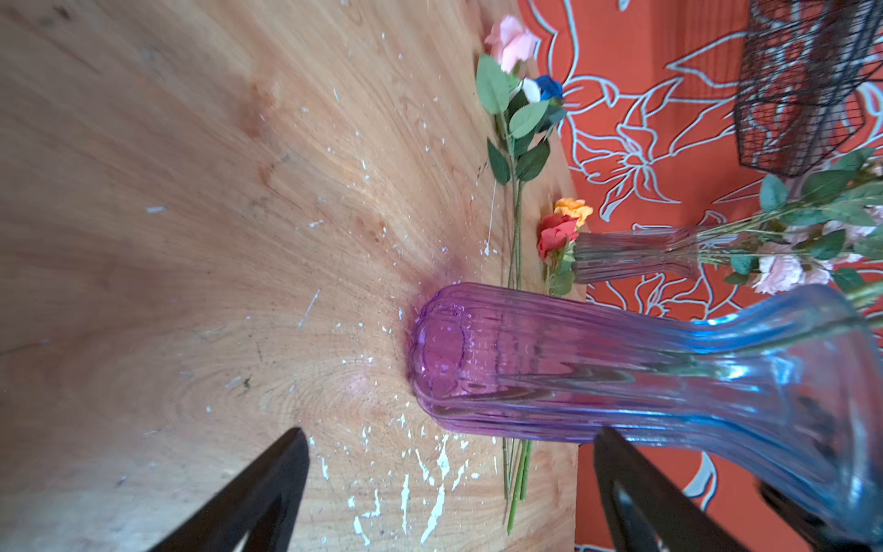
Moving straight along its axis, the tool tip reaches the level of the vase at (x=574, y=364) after 7 cm.
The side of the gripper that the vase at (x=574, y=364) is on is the right.
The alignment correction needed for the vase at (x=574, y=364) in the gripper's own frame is 7 cm to the right and 4 cm down.
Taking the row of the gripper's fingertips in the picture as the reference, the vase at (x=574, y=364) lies above it.
